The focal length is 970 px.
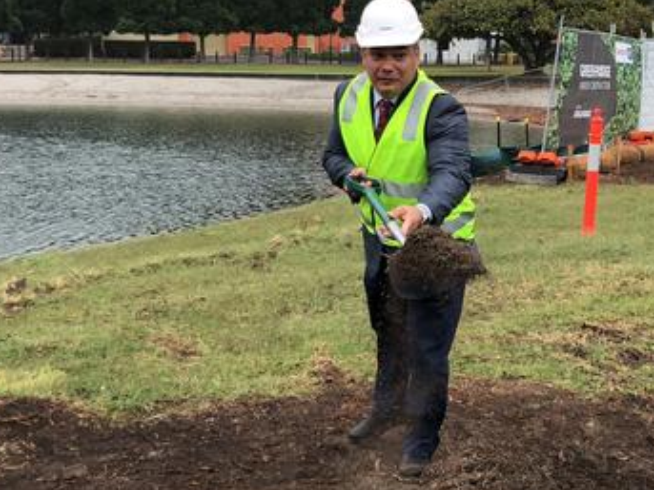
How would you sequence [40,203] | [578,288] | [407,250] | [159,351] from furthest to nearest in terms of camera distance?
[40,203], [578,288], [159,351], [407,250]

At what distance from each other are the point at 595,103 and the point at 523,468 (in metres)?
13.0

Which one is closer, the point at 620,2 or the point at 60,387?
the point at 60,387

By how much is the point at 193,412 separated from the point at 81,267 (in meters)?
6.08

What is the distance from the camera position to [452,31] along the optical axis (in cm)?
5069

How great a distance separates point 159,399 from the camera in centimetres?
519

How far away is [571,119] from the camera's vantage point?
50.0 feet

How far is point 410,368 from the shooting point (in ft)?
13.9

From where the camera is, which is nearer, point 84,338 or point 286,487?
point 286,487

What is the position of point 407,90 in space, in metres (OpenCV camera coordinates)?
(0.32, -0.63, 3.93)

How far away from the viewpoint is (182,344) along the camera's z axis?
255 inches

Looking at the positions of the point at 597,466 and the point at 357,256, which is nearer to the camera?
the point at 597,466

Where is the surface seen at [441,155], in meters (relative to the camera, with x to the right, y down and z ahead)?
(0.45, -0.35, 3.84)

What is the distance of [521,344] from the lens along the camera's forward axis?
604 centimetres

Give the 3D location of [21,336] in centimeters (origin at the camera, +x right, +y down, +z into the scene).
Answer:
(-215, 65, 691)

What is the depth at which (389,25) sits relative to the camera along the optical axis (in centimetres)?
381

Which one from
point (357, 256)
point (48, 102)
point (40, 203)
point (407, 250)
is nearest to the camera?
point (407, 250)

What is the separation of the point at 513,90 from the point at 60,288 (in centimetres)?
4427

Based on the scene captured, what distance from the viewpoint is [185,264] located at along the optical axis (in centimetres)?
1028

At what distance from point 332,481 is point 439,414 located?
53 cm

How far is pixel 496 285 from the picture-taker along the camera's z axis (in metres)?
7.78

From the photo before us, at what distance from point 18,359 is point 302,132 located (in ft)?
94.0

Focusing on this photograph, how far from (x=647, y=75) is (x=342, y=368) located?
1385cm
